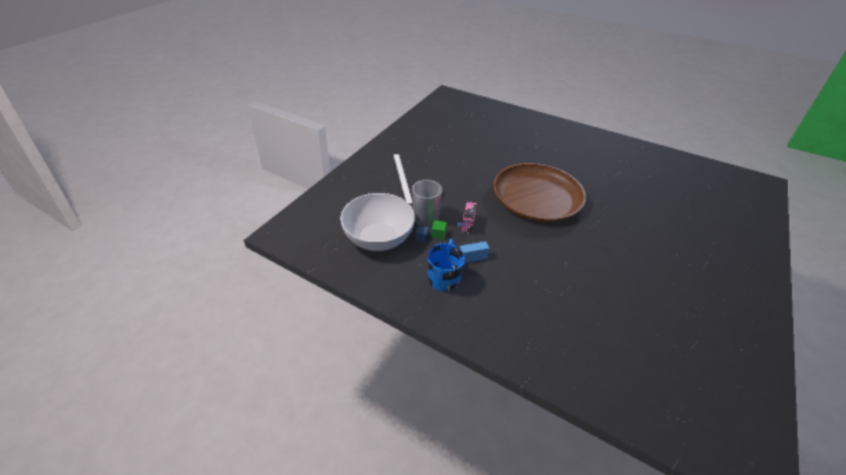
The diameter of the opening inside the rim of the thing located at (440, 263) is 3.0 inches.
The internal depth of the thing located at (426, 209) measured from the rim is 3.5 inches.
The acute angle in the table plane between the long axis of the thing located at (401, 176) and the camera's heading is 13°.
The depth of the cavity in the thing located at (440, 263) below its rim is 2.8 inches.
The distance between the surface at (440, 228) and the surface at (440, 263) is 4.0 inches.
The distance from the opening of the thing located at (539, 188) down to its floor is 1.1 inches.
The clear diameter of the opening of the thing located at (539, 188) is 9.1 inches.
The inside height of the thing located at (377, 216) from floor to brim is 2.5 inches.
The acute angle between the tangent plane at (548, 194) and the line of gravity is 90°.
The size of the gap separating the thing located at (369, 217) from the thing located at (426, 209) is 0.6 inches.
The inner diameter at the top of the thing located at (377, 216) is 6.7 inches.
